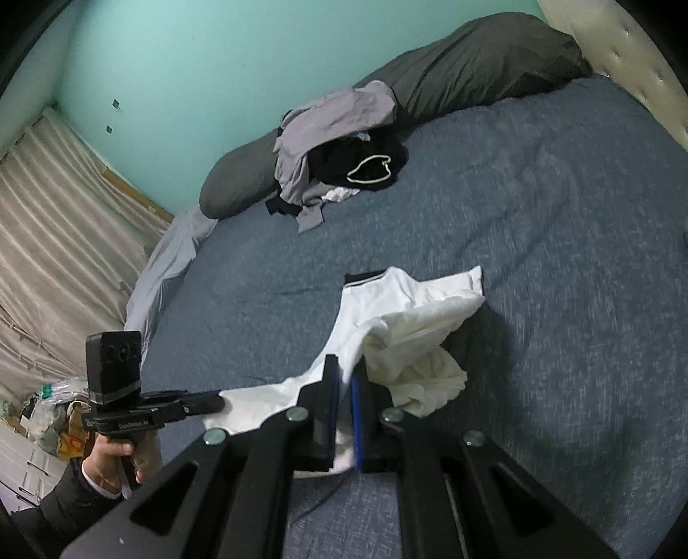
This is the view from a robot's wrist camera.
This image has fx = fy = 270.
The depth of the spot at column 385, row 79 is twenty-seven inches.
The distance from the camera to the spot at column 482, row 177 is seventeen inches.
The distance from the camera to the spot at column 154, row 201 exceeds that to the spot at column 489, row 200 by forty-eight inches.
